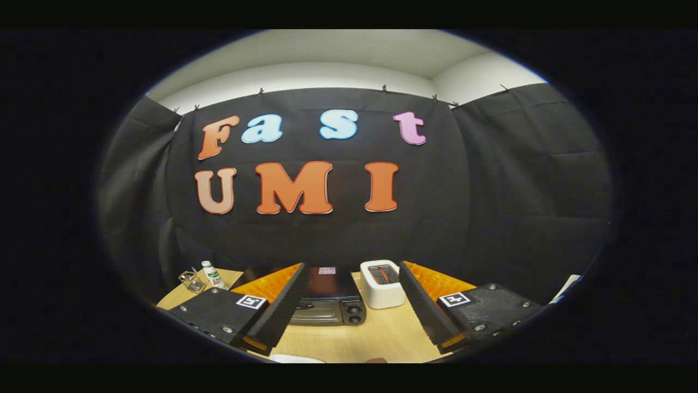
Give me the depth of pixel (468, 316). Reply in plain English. Estimated at 5.3 centimetres.
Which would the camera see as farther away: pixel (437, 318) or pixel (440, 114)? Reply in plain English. Pixel (440, 114) sits farther back.
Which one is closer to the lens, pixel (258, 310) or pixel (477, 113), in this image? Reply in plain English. It looks like pixel (258, 310) is nearer.
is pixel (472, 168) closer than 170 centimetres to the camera Yes
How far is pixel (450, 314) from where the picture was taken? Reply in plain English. Estimated at 6.1 centimetres.
